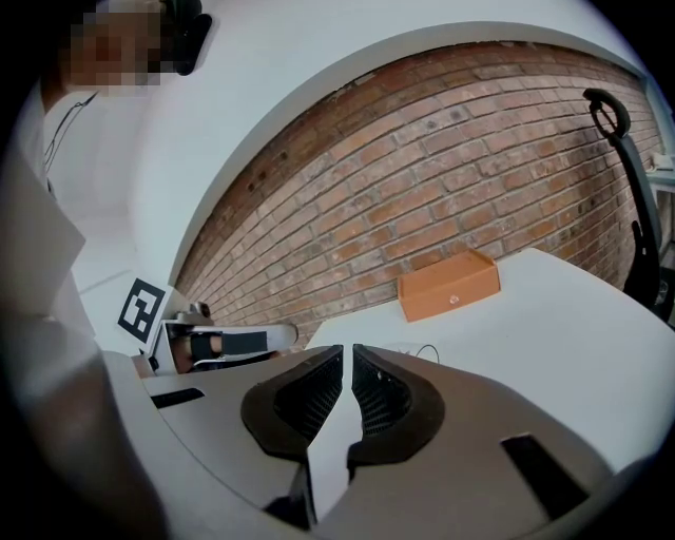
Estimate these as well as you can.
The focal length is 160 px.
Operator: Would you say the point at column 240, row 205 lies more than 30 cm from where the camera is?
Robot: yes
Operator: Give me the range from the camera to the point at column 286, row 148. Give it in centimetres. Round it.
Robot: 46 cm
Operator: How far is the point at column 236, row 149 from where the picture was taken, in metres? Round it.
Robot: 0.37 m
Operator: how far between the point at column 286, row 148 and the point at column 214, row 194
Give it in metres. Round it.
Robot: 0.36 m
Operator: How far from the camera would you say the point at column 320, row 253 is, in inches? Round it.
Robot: 22 in
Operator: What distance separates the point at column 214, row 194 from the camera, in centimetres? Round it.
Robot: 52 cm
